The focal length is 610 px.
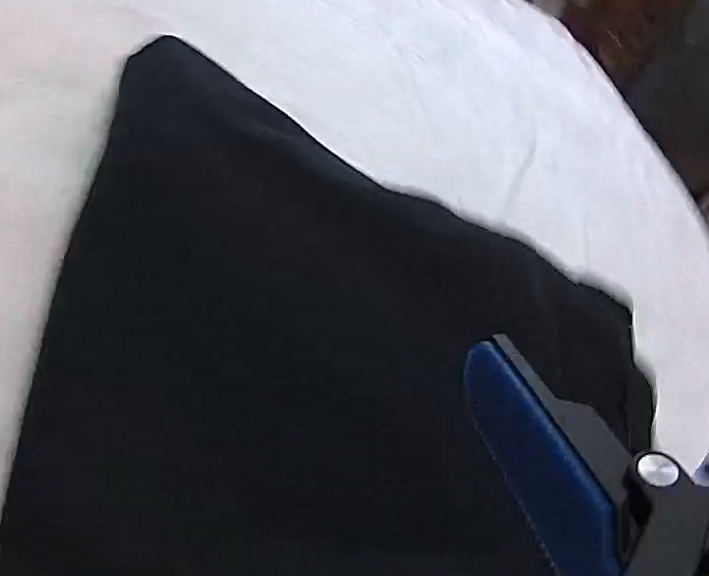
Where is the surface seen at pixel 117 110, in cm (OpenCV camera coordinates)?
(-10.5, -7.9, 24.7)

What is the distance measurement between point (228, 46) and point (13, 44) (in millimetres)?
154

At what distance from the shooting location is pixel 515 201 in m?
0.503

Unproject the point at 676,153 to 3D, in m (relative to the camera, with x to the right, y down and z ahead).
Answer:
(1.288, -0.448, 2.095)

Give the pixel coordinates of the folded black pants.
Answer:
(301, 421)

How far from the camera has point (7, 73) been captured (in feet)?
0.721

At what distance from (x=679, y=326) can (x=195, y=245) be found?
22.82 inches

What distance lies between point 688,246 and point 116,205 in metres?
0.894

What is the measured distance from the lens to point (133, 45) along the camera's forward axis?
29.1 cm

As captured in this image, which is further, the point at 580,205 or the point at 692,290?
the point at 692,290

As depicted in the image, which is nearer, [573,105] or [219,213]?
[219,213]

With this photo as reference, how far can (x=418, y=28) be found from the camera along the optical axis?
643mm

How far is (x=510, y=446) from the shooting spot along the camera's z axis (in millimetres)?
102

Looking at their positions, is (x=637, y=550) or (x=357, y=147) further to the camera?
(x=357, y=147)

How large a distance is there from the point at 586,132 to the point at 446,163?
0.519m

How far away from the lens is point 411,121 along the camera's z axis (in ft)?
1.527

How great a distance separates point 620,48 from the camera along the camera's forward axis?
1855 mm

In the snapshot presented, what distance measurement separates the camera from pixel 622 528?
70mm
